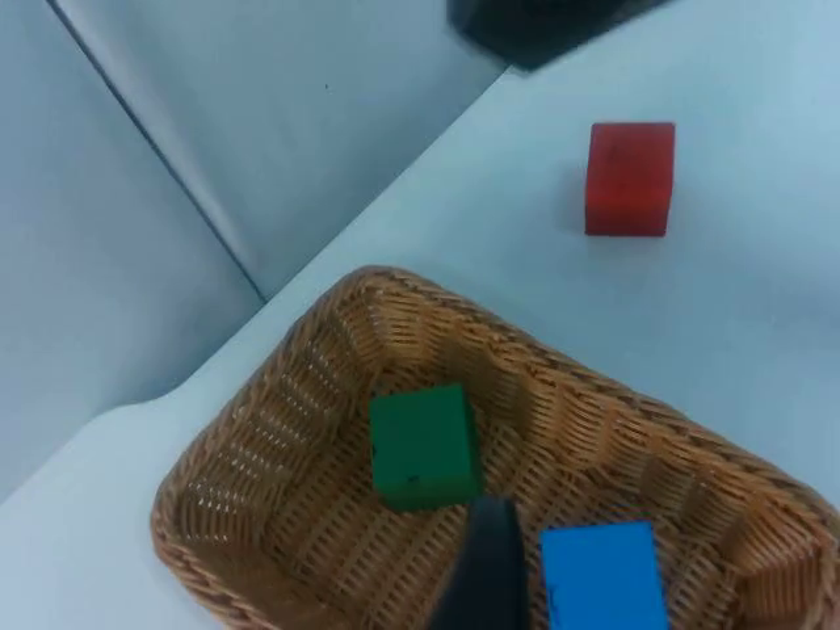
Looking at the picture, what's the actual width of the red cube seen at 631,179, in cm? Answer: 4.8cm
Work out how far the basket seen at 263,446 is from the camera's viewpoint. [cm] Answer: 44.2cm
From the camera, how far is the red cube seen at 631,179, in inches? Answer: 18.4in
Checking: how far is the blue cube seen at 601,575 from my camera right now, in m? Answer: 0.353m
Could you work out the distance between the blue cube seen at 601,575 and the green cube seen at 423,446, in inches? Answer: 4.1in
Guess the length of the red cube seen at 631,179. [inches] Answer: 2.6in
